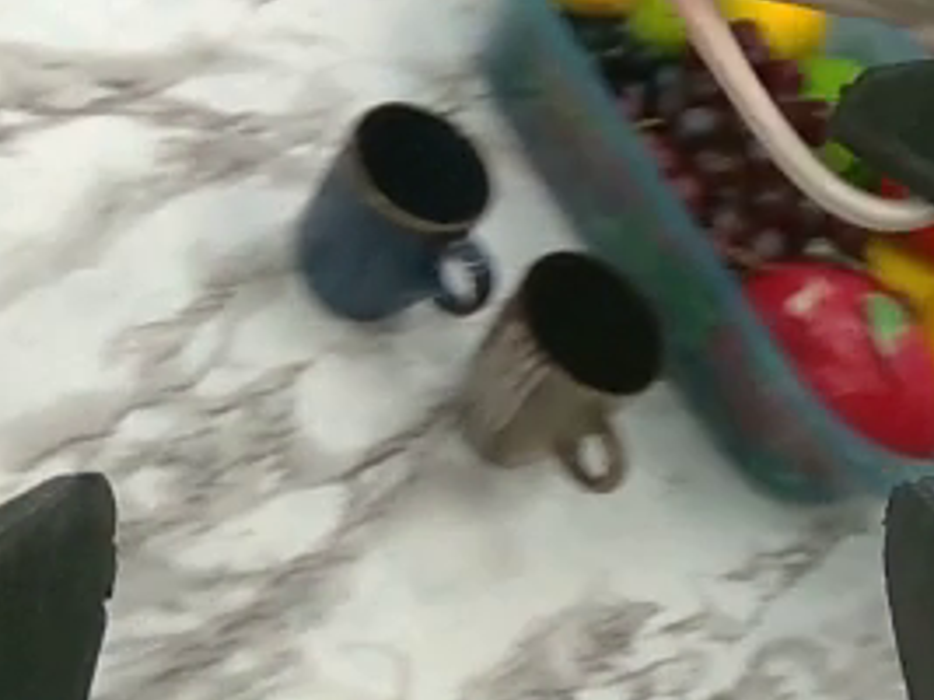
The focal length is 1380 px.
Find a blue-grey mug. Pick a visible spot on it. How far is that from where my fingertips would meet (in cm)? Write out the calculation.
Where the fingertips would meet: at (496, 515), depth ≈ 14.9 cm
Blue-grey mug: at (386, 236), depth ≈ 53.5 cm
Forward = object depth − fingertip depth = 53.5 − 14.9 = 38.6 cm
Right of the fingertips ≈ -5.9 cm
Down from the fingertips ≈ -6.0 cm
Distance = √(forward² + right² + down²) = √(38.6² + (-5.9)² + (-6.0)²) = 39.5 cm
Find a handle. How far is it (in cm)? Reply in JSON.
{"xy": [463, 299], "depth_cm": 56.0}
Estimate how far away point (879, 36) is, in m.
0.78
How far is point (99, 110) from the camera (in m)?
0.58
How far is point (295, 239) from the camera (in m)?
0.58
